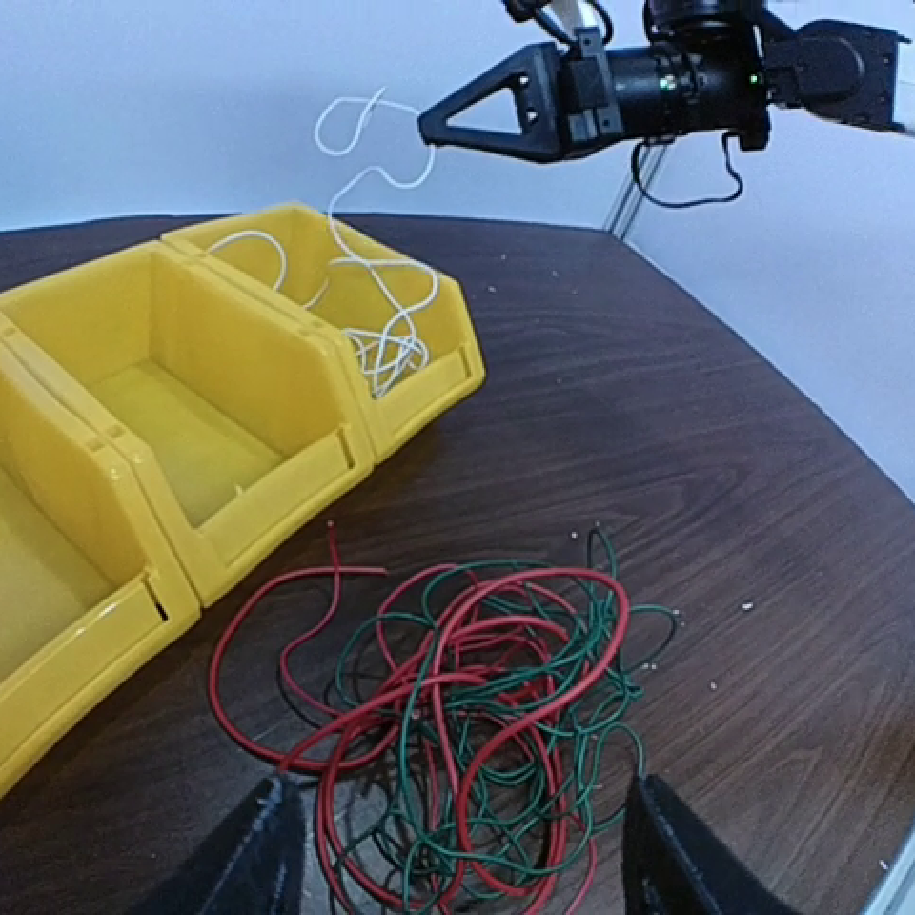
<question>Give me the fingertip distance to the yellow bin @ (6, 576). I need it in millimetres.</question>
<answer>246mm.</answer>
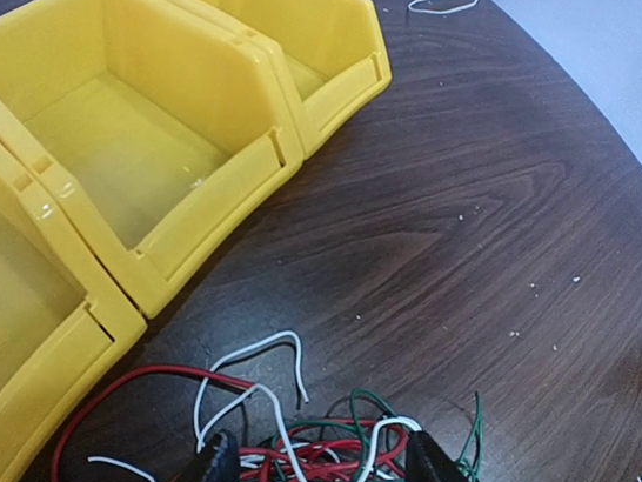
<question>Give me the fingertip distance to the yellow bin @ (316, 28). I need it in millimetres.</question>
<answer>282mm.</answer>
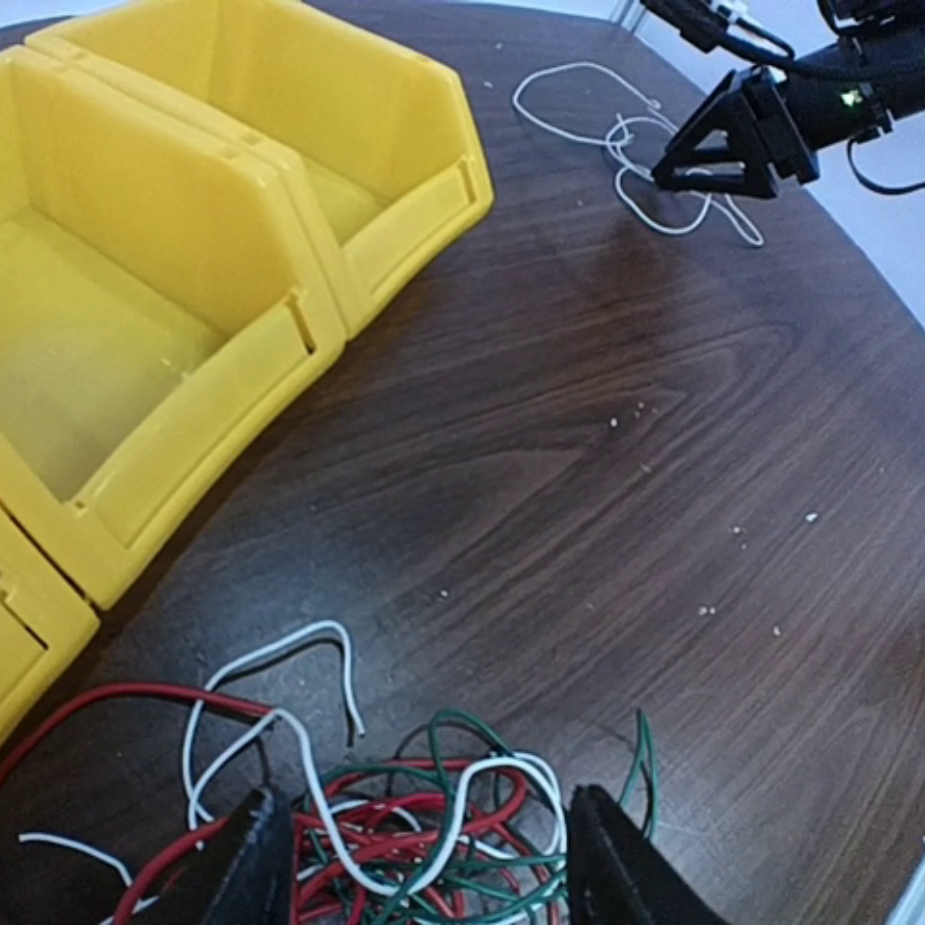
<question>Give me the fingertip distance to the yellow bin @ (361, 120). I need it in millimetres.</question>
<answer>287mm.</answer>
